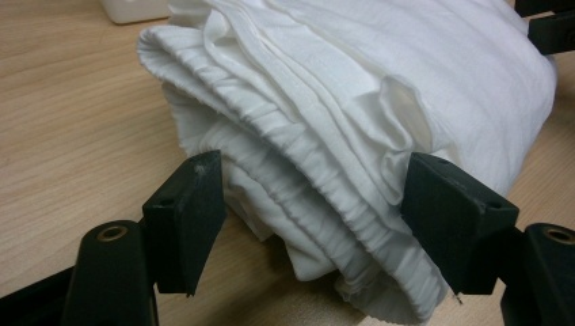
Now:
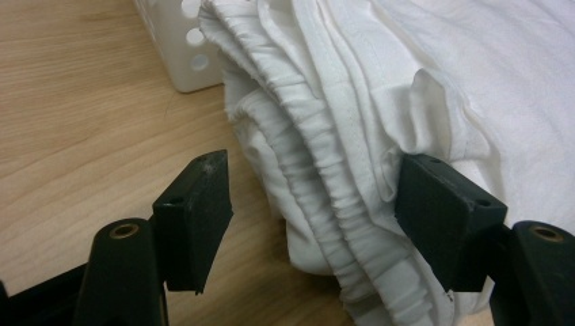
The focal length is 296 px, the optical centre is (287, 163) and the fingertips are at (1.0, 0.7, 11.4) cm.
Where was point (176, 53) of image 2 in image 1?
out of view
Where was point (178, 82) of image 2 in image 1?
[112, 12]
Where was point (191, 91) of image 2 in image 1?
[126, 23]
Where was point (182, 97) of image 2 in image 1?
[117, 27]
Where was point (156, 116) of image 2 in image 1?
[92, 39]
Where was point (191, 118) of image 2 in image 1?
[126, 44]
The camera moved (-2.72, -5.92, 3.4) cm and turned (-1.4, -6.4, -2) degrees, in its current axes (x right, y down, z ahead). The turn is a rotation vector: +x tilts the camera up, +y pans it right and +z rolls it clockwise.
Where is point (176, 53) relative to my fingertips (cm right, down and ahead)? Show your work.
In image 1: out of view, so can't triangulate
Depth ~ 14.4 cm
Right of the camera = (x - centre x) * depth / focal length = (176 - 287) * 14.4 / 296 = -5.4 cm
Down from the camera = (y - centre y) * depth / focal length = (53 - 163) * 14.4 / 296 = -5.4 cm
Offset = (right, down, depth) - fingertips = (-5.4, -5.4, 14.4) - (1.0, 0.7, 11.4) = (-6.4, -6.1, 3.0) cm
Between the fingers? no
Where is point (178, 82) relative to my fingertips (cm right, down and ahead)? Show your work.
In image 1: (112, 12)
Lens distortion: small
With the camera's turn undone = (112, 12) rotated by (1.4, 6.4, 2) degrees = (157, 6)
Shift in y = 6 - 82 = -76 px
Pixels from centre = 6 - 163 = -157 px
Depth = (focal length * move down - pixels from centre * move ahead) / shift = (296 * (-5.92) - (-157) * 3.4) / (-76) = (-1752.32 - (-533.8)) / (-76) = -1218.52 / (-76) = 16.0 cm
Right of the camera = (x - centre x) * depth / focal length = (178 - 287) * 16.0 / 296 = -5.9 cm
Down from the camera = (y - centre y) * depth / focal length = (82 - 163) * 16.0 / 296 = -4.4 cm
Offset = (right, down, depth) - fingertips = (-5.9, -4.4, 16.0) - (1.0, 0.7, 11.4) = (-6.9, -5.1, 4.6) cm
Between the fingers? no
